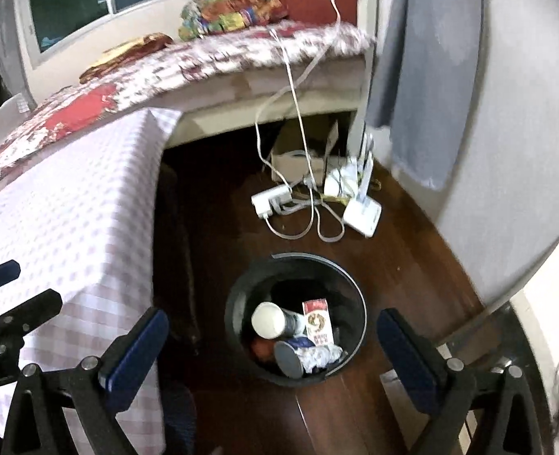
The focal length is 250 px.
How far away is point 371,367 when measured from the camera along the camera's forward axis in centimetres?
52.5

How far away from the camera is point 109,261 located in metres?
0.240

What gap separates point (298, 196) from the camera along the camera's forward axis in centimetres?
88.6

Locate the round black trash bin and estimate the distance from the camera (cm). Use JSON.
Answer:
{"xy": [236, 315], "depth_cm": 41.3}

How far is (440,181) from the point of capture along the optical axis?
442mm

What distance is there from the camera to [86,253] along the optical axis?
243mm

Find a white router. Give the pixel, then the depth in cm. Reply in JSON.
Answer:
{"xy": [362, 215], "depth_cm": 78.6}

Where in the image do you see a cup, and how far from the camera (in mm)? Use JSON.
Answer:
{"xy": [271, 320], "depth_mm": 467}

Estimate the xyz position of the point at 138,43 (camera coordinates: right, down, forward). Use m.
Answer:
(-0.681, -0.914, 0.836)

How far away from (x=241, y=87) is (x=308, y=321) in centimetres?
63.7

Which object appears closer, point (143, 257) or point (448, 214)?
point (143, 257)

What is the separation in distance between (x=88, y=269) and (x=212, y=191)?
749mm

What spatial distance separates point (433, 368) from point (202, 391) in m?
0.617

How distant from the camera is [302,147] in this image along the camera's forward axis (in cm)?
102.3

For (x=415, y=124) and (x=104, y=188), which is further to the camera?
(x=415, y=124)

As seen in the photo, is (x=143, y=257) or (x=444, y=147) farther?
(x=444, y=147)

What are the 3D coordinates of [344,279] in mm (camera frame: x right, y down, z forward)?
(117, 92, 431)

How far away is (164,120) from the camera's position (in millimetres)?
579

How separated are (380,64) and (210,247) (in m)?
0.718

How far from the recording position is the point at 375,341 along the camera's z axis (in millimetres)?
568

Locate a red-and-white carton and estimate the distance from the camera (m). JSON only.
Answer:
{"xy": [316, 321], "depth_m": 0.473}

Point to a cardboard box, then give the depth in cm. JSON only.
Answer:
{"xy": [293, 160], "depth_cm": 87.2}

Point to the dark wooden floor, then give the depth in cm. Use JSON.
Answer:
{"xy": [411, 266], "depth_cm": 69.6}
